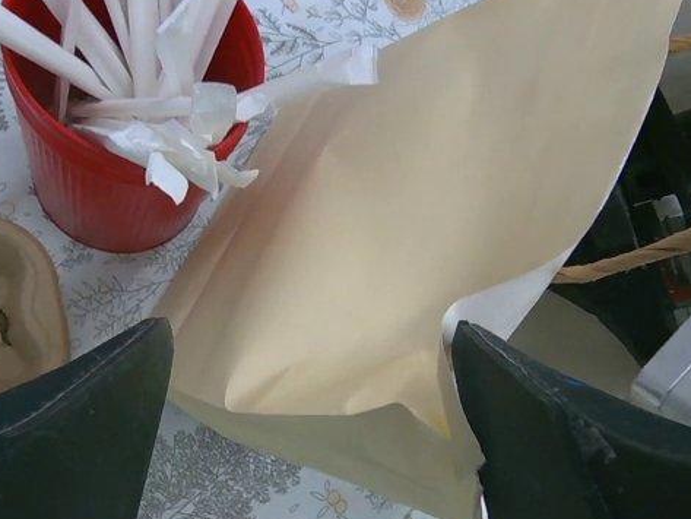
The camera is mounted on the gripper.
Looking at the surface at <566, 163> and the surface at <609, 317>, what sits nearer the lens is the surface at <566, 163>.
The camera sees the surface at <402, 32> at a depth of 19.0 inches.
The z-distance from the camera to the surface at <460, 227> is 7.3 inches.
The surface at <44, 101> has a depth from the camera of 10.6 inches.
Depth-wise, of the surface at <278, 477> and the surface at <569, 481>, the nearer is the surface at <569, 481>.
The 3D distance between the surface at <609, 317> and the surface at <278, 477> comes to 9.0 inches.
